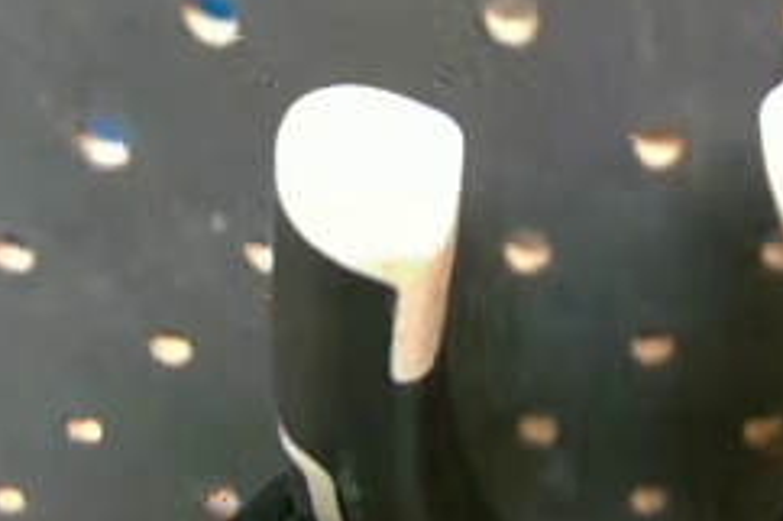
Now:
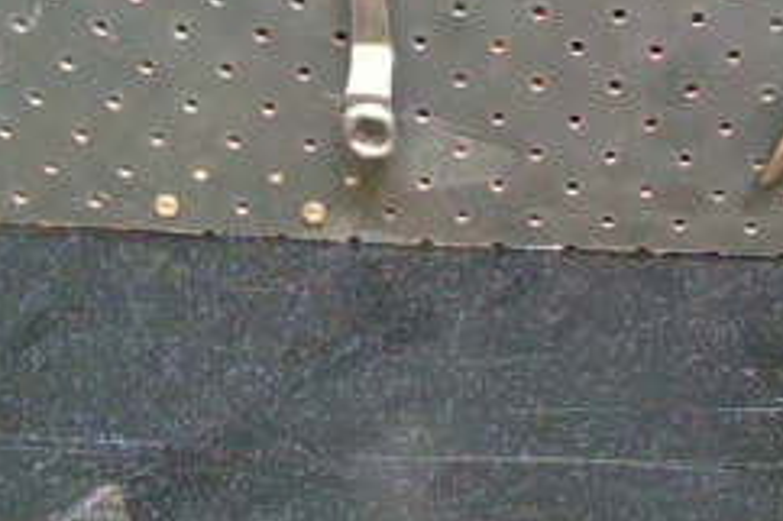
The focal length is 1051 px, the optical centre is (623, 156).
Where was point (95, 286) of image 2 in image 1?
out of view
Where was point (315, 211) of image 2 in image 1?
out of view
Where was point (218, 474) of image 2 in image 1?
out of view
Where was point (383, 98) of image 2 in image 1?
out of view
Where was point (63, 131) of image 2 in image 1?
out of view
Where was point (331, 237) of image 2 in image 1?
out of view
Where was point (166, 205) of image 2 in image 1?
out of view
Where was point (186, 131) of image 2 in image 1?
out of view
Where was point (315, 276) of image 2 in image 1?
out of view
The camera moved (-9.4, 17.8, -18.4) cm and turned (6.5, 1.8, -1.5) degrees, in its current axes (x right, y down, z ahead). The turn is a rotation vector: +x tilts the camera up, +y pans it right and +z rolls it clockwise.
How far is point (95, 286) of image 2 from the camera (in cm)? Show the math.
Match in image 1: out of view, so can't triangulate
Depth by eye: about 35.6 cm
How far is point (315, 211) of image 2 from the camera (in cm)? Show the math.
Match in image 1: out of view, so can't triangulate
Depth by eye: about 37.9 cm
